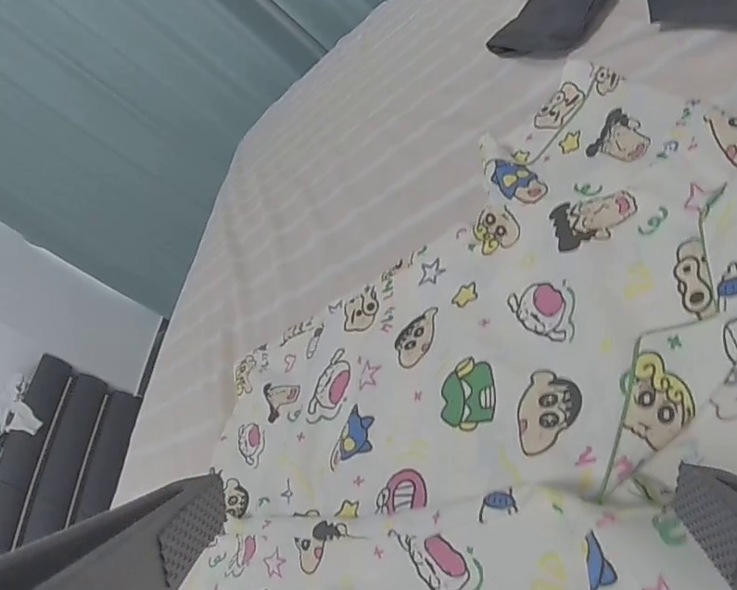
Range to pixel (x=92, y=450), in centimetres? 194.5 cm
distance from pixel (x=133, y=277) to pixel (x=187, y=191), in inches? 25.0 in
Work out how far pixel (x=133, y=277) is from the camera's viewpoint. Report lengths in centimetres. 228.3 cm
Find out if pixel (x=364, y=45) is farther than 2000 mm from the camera No
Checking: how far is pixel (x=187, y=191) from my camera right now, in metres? 1.937 m
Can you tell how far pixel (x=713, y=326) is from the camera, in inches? 8.1 in
